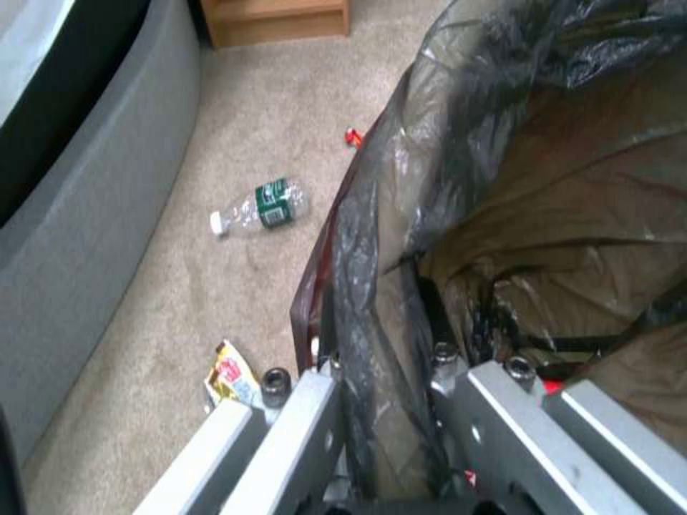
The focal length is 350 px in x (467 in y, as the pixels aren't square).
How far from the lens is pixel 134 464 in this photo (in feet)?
1.74

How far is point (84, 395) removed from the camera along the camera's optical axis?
585mm

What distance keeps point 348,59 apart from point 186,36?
16.00 inches

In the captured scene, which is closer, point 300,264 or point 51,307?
point 51,307

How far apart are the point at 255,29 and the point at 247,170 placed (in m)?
0.45

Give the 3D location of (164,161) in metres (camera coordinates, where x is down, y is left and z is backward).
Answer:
(-0.161, 0.377, -0.747)

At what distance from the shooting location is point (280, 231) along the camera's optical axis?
70.9 centimetres

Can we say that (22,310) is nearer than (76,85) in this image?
Yes

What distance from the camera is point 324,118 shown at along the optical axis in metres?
0.84

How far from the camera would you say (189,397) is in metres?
0.57

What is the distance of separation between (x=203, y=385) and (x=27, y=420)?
22.7 centimetres

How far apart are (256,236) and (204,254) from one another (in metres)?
0.11

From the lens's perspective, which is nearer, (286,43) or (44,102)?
(44,102)

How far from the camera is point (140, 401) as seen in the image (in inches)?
22.66

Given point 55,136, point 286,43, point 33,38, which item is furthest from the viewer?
point 286,43

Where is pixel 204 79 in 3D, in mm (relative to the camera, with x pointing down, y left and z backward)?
(-389, 395, -1003)

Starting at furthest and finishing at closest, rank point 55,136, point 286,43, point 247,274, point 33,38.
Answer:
point 286,43 → point 247,274 → point 55,136 → point 33,38

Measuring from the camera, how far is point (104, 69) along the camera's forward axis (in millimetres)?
613

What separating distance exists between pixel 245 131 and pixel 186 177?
16.1cm

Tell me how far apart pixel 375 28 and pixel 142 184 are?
71.5 cm

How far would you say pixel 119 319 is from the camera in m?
0.65

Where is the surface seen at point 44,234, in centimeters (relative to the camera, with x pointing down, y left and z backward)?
(-2.8, 40.5, -47.6)

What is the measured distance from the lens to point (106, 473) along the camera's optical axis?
0.53m
